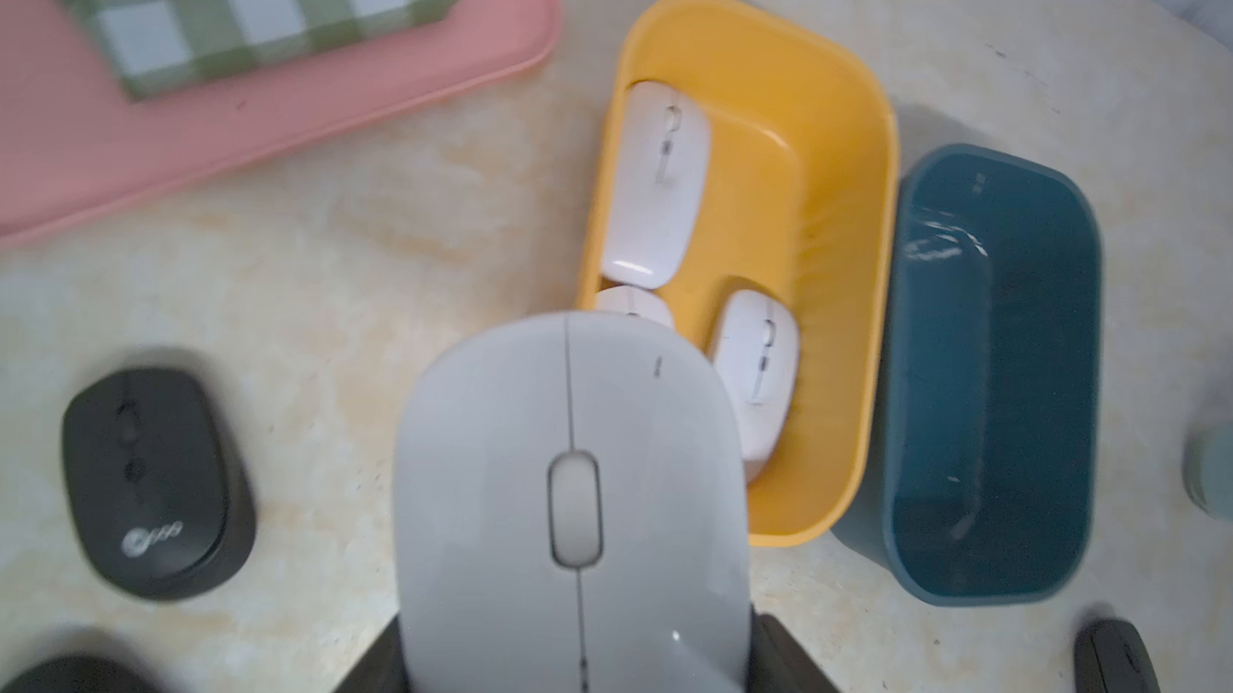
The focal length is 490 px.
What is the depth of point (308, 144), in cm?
23.7
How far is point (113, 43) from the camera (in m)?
0.200
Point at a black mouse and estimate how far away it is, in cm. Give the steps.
Position in the image: (154, 471)
Endpoints: (123, 371), (186, 596)
Size in the image = √((186 - 123)² + (596 - 371)²) = 234 px
Actual size ≈ 9.3 cm
Depth = focal length · actual size / size in the image = 490 · 9.3 / 234 = 19.5 cm
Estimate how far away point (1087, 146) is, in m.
0.401
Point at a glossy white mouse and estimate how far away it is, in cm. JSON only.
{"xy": [754, 346], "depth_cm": 27.6}
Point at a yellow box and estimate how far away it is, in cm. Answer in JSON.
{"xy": [793, 228], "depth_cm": 31.2}
